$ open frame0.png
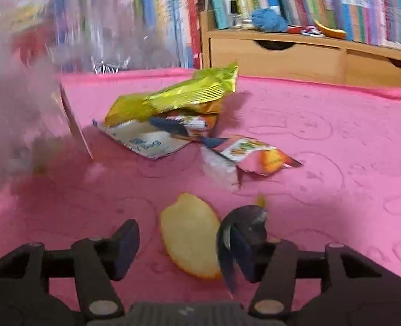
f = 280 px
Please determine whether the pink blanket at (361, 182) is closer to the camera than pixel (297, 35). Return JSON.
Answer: {"value": true}
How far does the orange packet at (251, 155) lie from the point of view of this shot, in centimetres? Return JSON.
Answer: {"value_cm": 21.6}
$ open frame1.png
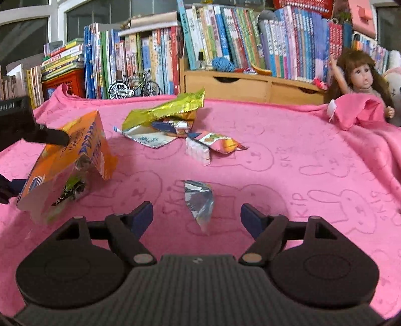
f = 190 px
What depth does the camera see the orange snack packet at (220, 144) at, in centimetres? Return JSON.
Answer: {"value_cm": 24.1}
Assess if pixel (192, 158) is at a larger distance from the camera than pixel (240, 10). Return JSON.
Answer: {"value": false}
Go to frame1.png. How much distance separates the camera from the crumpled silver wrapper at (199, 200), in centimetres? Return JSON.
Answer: {"value_cm": 18.3}
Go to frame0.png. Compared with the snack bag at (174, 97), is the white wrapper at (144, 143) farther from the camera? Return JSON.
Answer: {"value": true}
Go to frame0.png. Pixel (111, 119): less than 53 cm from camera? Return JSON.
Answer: {"value": true}
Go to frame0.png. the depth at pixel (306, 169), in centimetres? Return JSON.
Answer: {"value_cm": 24.0}
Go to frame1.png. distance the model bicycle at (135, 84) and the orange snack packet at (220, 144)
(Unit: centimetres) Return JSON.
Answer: {"value_cm": 43.1}
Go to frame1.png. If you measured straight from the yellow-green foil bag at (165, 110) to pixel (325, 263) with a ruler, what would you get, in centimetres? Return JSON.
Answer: {"value_cm": 25.5}
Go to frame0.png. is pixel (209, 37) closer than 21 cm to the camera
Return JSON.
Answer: {"value": false}
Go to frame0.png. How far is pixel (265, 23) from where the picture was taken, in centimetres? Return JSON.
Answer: {"value_cm": 43.9}
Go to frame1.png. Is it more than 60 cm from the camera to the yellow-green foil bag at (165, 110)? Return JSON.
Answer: {"value": false}
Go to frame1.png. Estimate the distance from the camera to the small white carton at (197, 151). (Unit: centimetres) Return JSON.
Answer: {"value_cm": 23.8}
